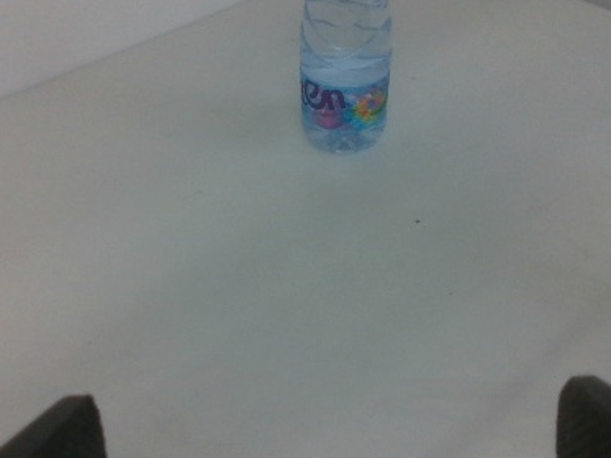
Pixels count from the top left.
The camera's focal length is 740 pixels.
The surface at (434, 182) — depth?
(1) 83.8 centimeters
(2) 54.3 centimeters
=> 2
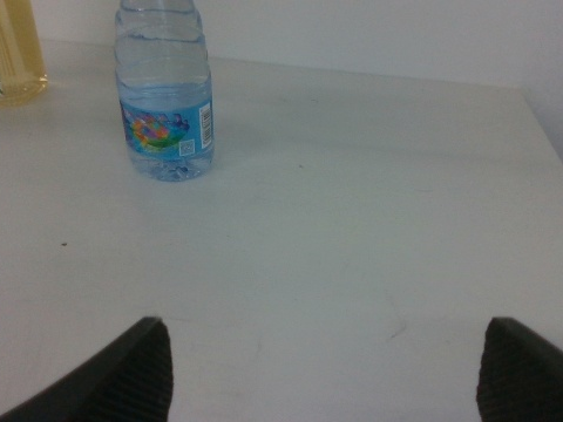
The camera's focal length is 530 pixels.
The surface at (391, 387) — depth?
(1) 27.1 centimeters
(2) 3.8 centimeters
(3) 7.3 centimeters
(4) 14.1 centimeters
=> 1
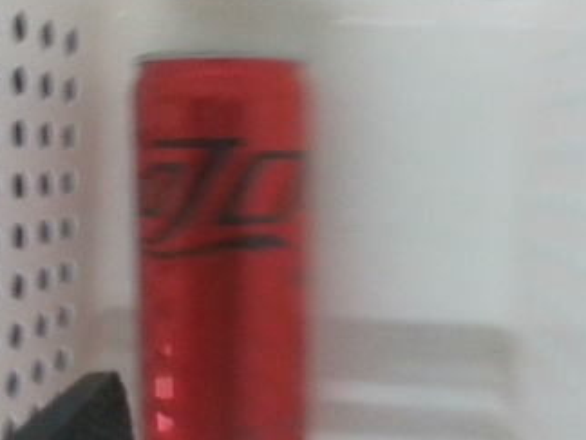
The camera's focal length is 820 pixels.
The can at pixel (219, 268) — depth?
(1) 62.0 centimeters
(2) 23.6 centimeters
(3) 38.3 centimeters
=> 2
